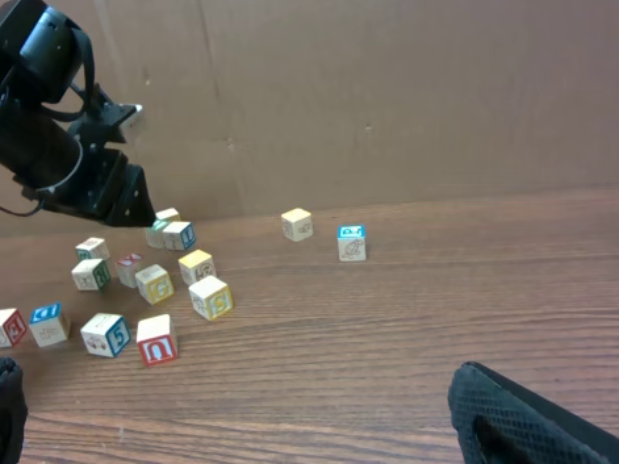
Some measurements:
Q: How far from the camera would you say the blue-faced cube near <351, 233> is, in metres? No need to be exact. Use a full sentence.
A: The camera sees the blue-faced cube near <351, 233> at a depth of 0.48 m.
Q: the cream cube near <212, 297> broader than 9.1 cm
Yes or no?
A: no
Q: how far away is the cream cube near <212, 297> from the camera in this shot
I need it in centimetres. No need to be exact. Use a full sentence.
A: The depth of the cream cube near <212, 297> is 43 cm.
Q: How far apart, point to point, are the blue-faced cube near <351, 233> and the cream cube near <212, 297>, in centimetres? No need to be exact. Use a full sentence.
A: The distance separating the blue-faced cube near <351, 233> and the cream cube near <212, 297> is roughly 17 cm.
